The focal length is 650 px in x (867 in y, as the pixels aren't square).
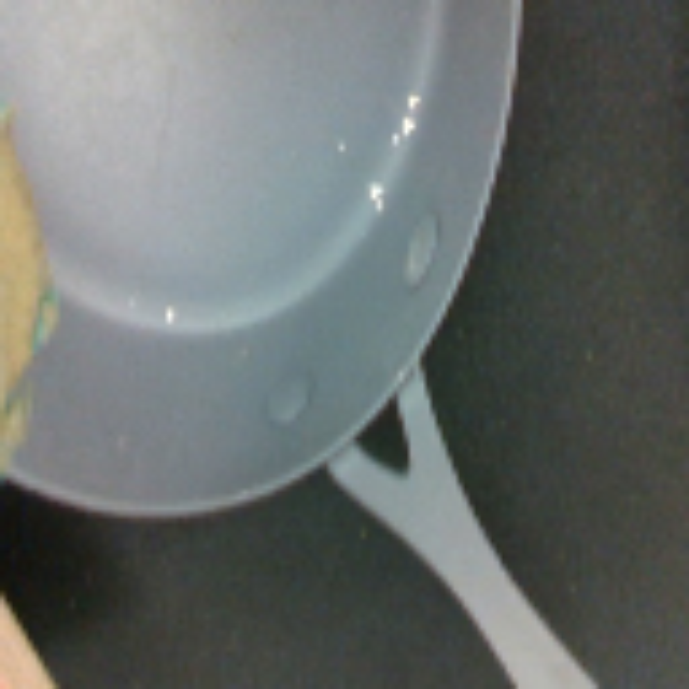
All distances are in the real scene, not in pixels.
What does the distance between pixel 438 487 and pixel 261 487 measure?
0.100ft

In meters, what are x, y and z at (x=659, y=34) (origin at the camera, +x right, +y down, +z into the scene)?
(0.065, -0.049, 0.136)

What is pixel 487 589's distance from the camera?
0.392 ft

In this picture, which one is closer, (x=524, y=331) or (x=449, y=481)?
(x=449, y=481)

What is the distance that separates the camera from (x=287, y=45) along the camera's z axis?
0.412ft

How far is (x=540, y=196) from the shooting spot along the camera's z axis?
0.147 metres

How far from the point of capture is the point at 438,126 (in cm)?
12.1

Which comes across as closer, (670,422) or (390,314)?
(390,314)

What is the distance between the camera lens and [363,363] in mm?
115

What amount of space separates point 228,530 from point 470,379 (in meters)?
0.070

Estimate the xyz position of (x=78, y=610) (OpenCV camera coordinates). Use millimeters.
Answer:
(-73, 54, 182)

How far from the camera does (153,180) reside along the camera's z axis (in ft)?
0.438

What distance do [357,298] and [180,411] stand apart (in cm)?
3.7

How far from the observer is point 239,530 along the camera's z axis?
173 millimetres

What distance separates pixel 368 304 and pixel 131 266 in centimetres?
5.1

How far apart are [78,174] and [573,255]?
0.355 feet

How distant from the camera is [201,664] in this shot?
0.620ft

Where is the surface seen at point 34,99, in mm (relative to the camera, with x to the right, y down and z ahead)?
(-59, -36, 127)

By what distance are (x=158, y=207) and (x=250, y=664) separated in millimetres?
106

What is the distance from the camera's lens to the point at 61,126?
12.9 cm
